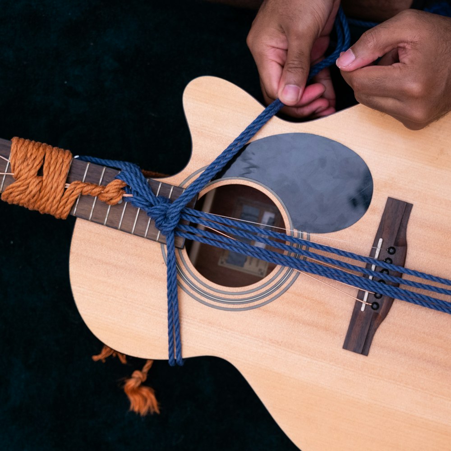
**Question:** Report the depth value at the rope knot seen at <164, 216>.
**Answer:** 64.8 centimetres.

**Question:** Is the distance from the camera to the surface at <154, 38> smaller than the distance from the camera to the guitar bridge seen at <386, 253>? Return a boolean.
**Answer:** False

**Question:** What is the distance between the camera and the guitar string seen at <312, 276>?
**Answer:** 66.5 centimetres.

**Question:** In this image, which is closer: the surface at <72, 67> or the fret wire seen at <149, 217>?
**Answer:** The fret wire seen at <149, 217>.

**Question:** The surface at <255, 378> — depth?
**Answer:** 66.8 centimetres.

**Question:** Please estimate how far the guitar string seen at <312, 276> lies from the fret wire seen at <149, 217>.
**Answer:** 17.0 centimetres.

